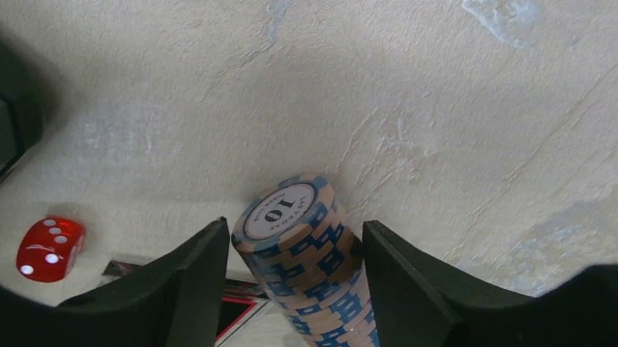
the red die how wide
Reply in plain English.
Approximately 2.0 centimeters.
Give me the depth of the red die. Reply in plain English.
It's roughly 15.2 centimeters from the lens.
